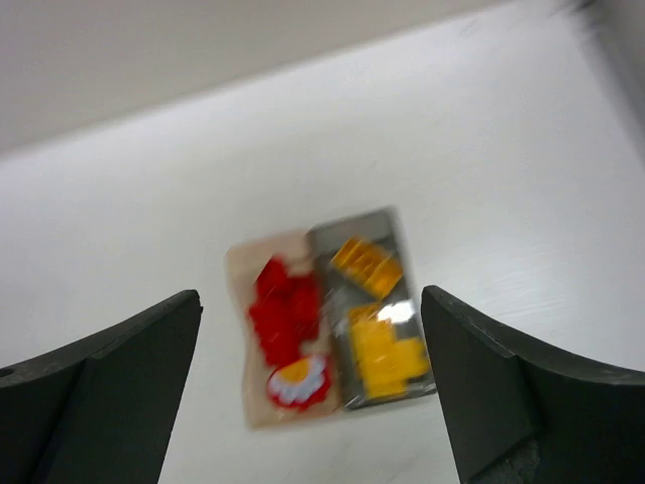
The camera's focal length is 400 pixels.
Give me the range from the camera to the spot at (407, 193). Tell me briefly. 0.408 metres from the camera.
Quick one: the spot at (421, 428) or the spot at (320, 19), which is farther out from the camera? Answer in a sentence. That's the spot at (320, 19).
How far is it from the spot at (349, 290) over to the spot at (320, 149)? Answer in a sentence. It's about 0.168 metres.
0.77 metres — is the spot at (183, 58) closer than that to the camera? yes
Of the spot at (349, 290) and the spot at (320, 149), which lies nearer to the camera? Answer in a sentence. The nearer one is the spot at (349, 290).
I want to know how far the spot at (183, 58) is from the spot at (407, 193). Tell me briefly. Approximately 0.306 metres.
